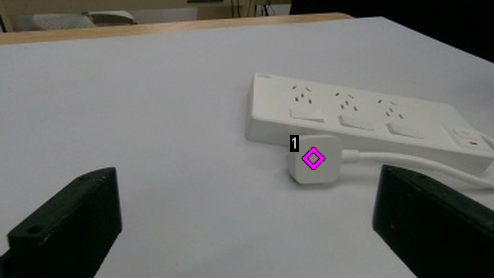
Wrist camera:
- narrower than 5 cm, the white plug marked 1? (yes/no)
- yes
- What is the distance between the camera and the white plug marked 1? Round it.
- 22 cm
